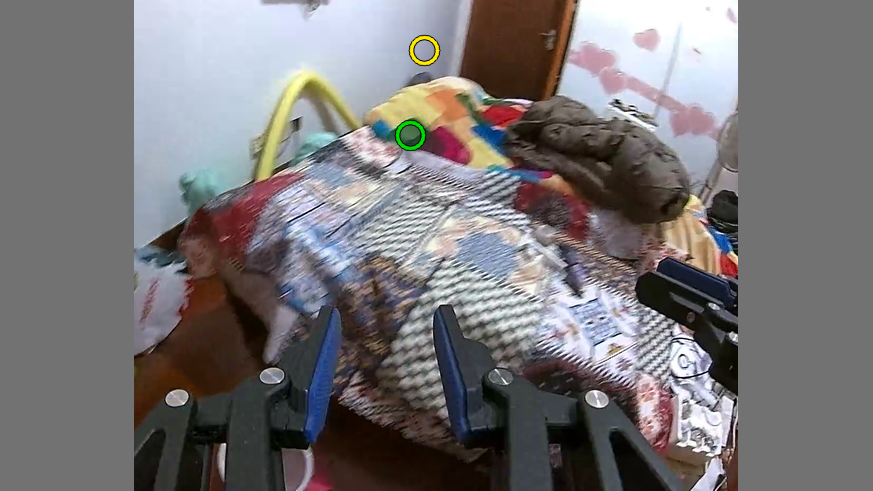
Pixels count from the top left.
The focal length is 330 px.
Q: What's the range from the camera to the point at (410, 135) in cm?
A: 91.3
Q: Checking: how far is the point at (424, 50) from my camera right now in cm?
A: 220.2
